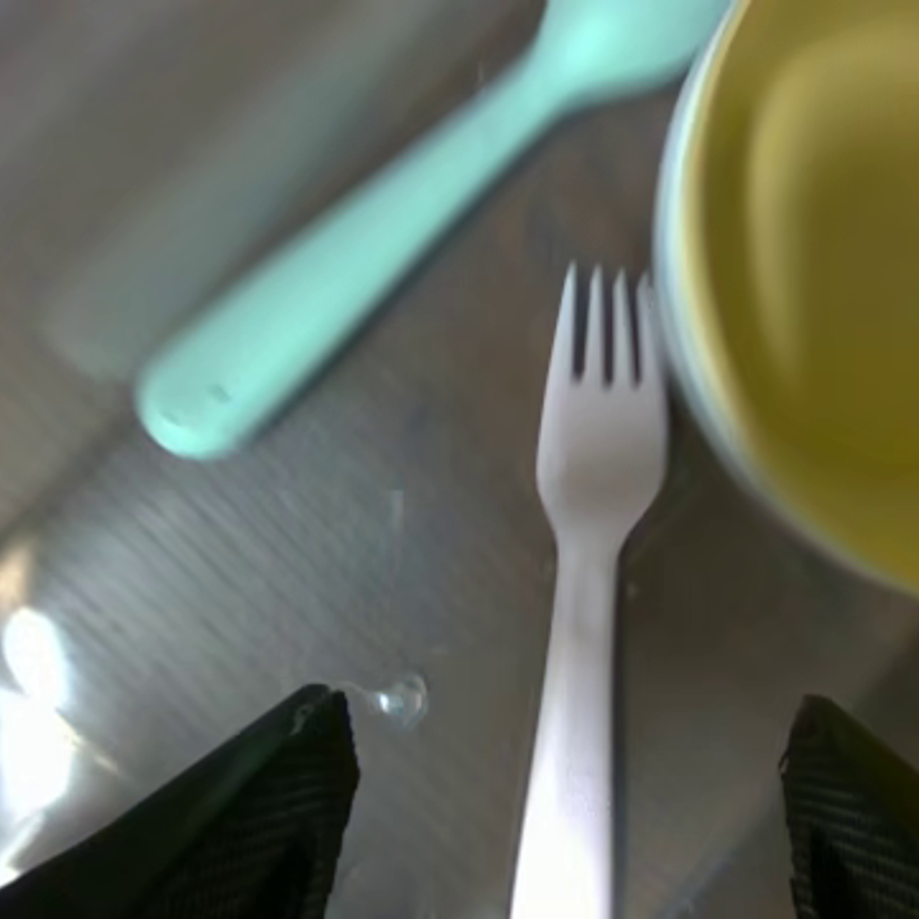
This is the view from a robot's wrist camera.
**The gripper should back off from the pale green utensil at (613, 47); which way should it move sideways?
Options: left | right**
left

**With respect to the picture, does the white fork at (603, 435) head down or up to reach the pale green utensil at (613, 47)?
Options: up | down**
up

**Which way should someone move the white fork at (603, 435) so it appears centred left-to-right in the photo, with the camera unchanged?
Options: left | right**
left

